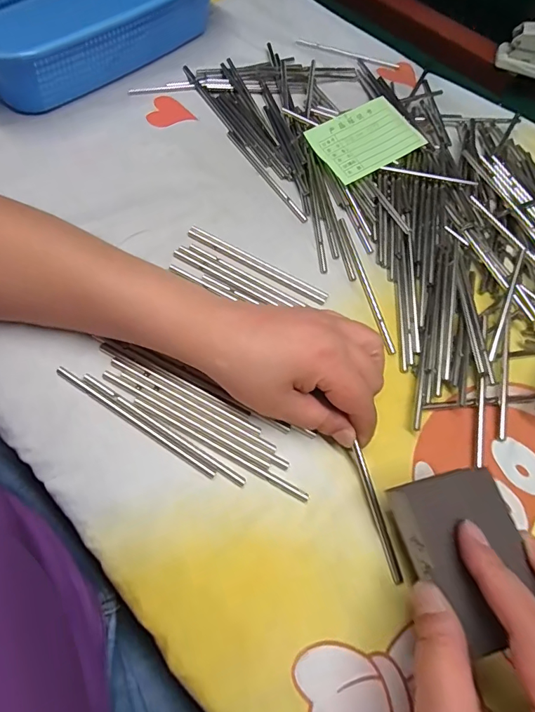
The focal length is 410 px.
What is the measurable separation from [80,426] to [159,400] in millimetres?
51

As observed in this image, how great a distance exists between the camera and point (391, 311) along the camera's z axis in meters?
0.330

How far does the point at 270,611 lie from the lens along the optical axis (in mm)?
252

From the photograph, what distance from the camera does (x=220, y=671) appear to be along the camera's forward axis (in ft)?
0.796

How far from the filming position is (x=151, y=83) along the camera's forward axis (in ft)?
1.186

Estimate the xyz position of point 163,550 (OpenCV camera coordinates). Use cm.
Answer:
(-6.0, 10.3, 25.0)

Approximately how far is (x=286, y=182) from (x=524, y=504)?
0.932 ft

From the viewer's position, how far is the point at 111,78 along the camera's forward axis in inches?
13.68

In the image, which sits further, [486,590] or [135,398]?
[135,398]

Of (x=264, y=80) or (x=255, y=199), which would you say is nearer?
(x=255, y=199)

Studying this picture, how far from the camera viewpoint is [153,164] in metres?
0.331

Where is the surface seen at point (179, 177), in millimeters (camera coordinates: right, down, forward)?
(-78, -159, 333)

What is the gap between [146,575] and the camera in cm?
24.6

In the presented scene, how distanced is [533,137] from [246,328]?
37.5 cm

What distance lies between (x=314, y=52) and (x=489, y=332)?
0.356 m

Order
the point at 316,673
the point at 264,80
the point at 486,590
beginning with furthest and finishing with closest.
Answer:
the point at 264,80 > the point at 316,673 > the point at 486,590

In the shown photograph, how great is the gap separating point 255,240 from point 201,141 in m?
0.118

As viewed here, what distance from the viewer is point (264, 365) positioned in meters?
0.242

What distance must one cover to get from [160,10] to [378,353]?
1.190 feet

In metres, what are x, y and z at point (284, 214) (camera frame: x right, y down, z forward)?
(0.014, -0.125, 0.344)

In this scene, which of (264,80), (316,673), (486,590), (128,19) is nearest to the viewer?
(486,590)

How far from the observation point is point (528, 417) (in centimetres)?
32.2

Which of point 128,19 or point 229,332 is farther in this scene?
point 128,19
